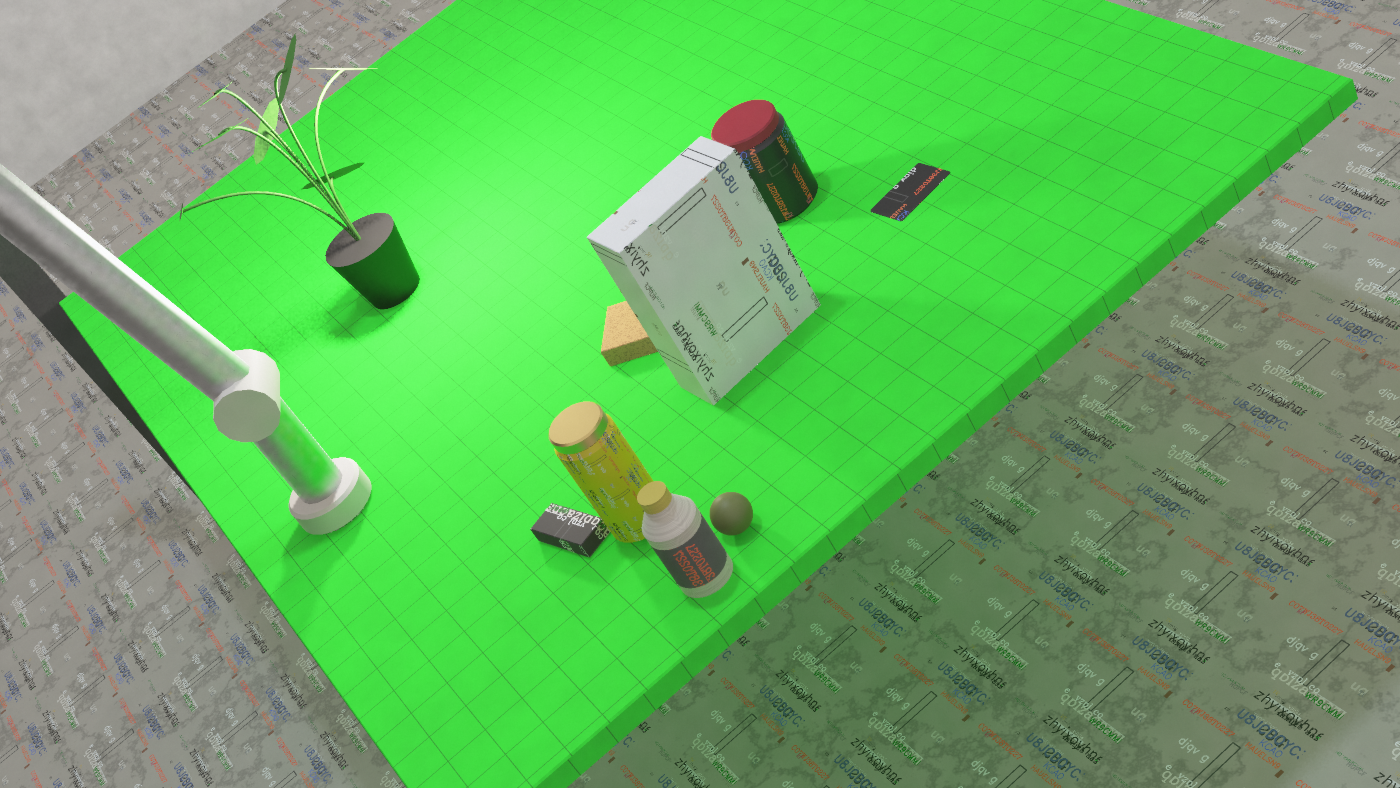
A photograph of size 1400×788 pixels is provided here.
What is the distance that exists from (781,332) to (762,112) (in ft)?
0.91

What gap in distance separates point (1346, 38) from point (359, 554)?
181.7 cm

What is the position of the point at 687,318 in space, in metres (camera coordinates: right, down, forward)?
(-0.013, -0.078, 1.992)

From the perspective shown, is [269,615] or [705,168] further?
[269,615]

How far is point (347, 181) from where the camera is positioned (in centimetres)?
279.2

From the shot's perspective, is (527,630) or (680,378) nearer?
(527,630)

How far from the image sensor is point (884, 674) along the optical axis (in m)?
2.53

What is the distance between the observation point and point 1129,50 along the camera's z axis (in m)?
2.17

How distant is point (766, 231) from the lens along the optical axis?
6.612ft

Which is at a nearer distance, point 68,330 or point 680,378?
point 680,378

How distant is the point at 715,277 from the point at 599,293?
1.087 ft

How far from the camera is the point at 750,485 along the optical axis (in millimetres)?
1934

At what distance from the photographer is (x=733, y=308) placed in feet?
6.64

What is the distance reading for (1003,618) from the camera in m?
2.50

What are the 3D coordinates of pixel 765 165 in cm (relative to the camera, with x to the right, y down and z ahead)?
(7.4, -25.8, 217.6)

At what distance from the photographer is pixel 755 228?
200.6cm

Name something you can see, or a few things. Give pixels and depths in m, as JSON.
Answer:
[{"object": "box", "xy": [570, 529], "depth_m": 1.977}, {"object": "jar", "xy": [602, 466], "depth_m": 1.876}]

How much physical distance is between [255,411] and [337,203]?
1.408 ft
